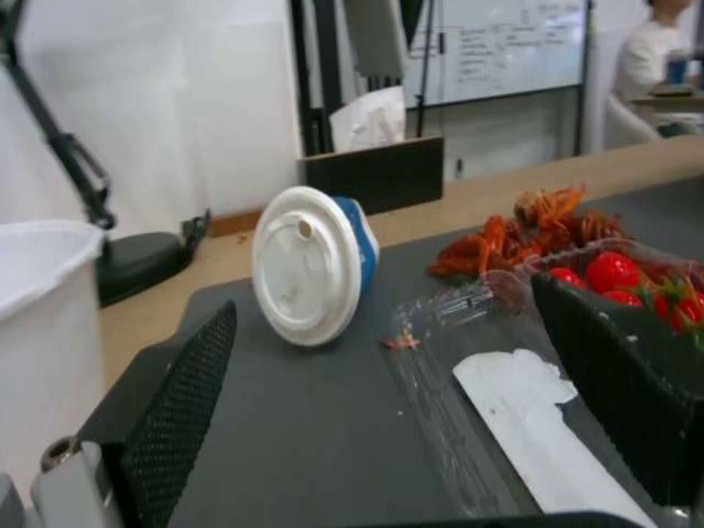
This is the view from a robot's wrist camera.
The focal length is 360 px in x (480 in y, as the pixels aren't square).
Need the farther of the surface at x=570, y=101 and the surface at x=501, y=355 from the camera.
surface at x=570, y=101
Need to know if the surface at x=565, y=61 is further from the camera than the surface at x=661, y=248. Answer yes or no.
Yes
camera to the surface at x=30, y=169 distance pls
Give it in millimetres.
532
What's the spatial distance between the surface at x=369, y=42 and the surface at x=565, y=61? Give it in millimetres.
2118
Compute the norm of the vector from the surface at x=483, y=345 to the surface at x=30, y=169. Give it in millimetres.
659
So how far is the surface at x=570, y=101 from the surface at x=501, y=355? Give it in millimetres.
3393
